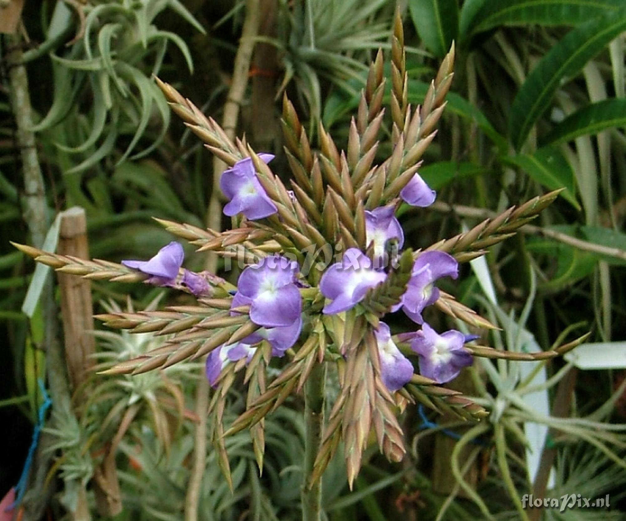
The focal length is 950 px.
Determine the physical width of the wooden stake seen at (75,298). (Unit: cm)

2

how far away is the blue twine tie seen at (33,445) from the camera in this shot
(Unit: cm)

76

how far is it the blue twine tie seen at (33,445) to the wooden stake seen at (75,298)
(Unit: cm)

14

